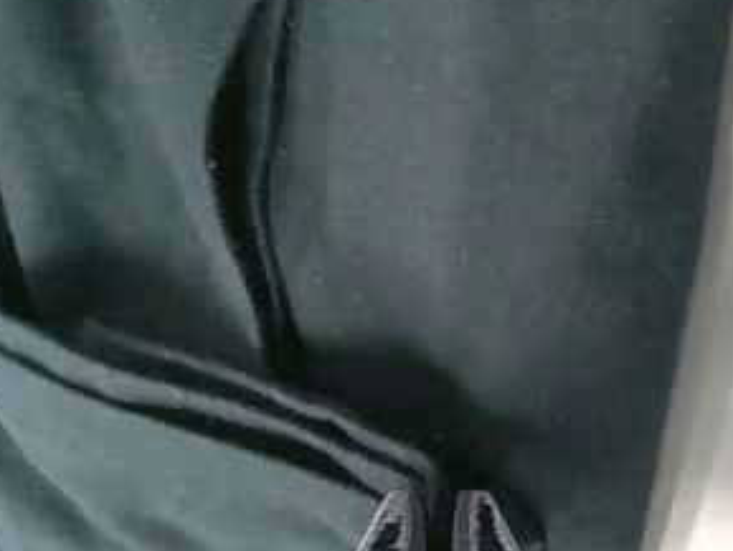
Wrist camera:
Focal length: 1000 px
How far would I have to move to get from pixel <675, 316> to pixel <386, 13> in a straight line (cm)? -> approx. 5.5 centimeters
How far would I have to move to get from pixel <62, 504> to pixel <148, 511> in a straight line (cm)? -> approx. 3.1 centimeters
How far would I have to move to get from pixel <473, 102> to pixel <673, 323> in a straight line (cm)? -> approx. 3.9 centimeters
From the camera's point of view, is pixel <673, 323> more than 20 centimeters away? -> no
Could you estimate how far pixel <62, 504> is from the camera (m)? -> approx. 0.221 meters
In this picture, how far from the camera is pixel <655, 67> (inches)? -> approx. 4.6 inches
